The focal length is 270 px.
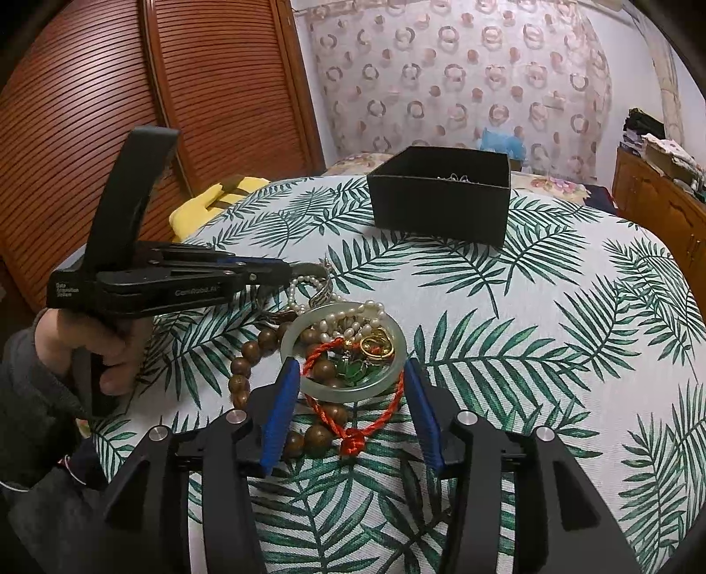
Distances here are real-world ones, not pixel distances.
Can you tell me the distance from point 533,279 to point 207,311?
0.908ft

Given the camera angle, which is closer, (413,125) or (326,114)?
(413,125)

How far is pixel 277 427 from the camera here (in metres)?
0.074

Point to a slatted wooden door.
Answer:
(133, 111)

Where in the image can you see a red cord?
(353, 442)

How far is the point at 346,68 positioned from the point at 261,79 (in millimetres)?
1180

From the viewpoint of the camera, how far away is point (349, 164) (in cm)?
132.7

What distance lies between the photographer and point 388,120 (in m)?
1.820

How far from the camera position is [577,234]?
20.8cm

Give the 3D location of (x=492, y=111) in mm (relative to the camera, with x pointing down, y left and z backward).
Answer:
(-1347, -1016, -1427)

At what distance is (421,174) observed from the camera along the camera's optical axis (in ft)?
1.035

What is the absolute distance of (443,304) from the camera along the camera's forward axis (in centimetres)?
17.9

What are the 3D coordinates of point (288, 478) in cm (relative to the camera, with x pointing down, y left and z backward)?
(9.0, 3.1, -11.2)

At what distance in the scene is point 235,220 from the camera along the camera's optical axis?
0.377 metres

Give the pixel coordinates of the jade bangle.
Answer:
(344, 391)

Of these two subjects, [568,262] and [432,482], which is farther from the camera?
[568,262]

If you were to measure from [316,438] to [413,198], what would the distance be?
200 mm

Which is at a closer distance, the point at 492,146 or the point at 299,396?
the point at 299,396

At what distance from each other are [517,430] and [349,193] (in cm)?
33.9

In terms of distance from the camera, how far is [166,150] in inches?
3.94
